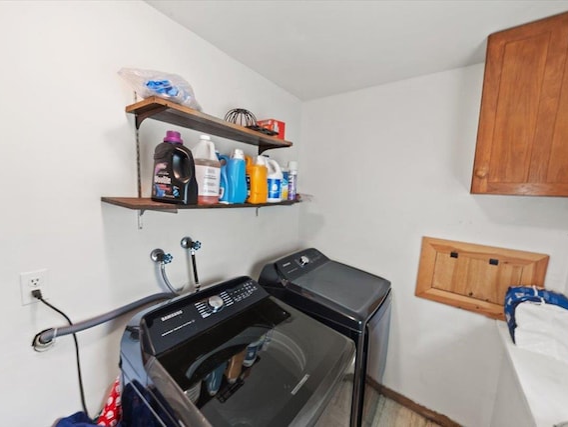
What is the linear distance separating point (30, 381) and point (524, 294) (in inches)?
91.2

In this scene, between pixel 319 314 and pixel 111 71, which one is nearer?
pixel 111 71

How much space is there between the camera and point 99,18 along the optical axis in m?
0.93

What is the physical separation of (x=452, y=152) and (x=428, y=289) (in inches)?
37.3

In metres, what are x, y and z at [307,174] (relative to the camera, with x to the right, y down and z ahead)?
(0.21, -0.36, 2.23)

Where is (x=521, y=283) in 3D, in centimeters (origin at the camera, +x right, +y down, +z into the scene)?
(139, 41, 147)

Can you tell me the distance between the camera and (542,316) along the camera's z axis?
126cm

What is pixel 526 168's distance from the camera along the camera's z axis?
1.18 m

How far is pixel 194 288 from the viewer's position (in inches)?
55.0

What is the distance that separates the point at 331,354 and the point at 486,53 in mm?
1632

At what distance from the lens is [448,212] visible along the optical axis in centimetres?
166

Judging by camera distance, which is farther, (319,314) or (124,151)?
(319,314)

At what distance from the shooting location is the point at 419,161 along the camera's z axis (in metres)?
1.73

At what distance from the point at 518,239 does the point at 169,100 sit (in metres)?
2.00

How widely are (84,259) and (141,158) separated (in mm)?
494

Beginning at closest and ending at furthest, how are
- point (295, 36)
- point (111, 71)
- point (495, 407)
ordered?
1. point (111, 71)
2. point (295, 36)
3. point (495, 407)

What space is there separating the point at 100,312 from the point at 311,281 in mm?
1111

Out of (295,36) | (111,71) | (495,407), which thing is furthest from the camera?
(495,407)

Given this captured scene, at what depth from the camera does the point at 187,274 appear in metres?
1.36

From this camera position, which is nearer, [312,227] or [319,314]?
[319,314]

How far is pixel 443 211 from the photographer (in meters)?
1.67

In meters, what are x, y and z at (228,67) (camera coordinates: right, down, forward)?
(-0.35, -0.90, 1.47)

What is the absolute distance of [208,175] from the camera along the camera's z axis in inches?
42.1
